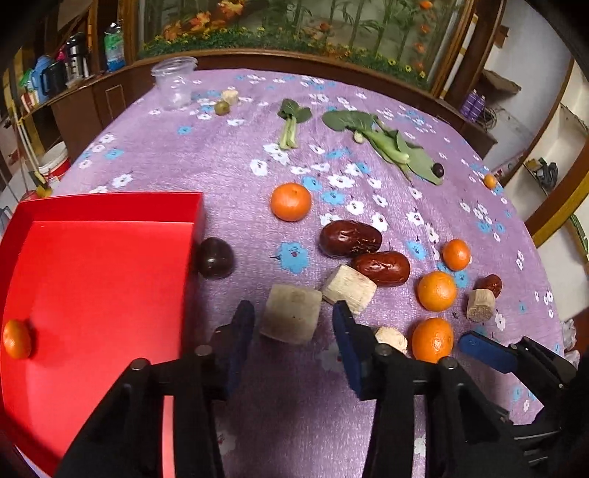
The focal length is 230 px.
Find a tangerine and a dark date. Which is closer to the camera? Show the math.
Tangerine: at (291, 198), depth ≈ 17.5 cm
Dark date: at (387, 267), depth ≈ 15.3 cm
Depths: 15.3 < 17.5
Closer to the camera: dark date
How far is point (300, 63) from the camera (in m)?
0.853
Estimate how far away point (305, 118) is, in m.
0.308
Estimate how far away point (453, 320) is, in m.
0.163
